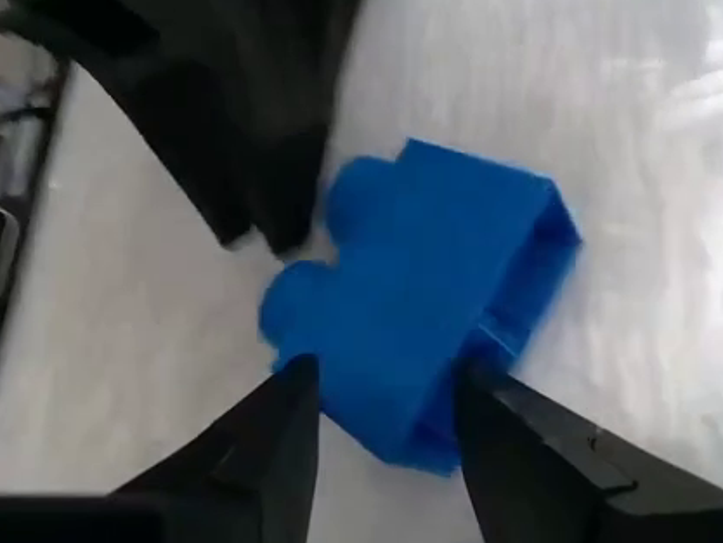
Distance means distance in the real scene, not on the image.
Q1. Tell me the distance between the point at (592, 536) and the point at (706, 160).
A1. I get 102 millimeters.

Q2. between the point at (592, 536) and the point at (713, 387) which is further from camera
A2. The point at (713, 387) is more distant.

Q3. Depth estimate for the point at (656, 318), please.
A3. 124 millimeters from the camera.

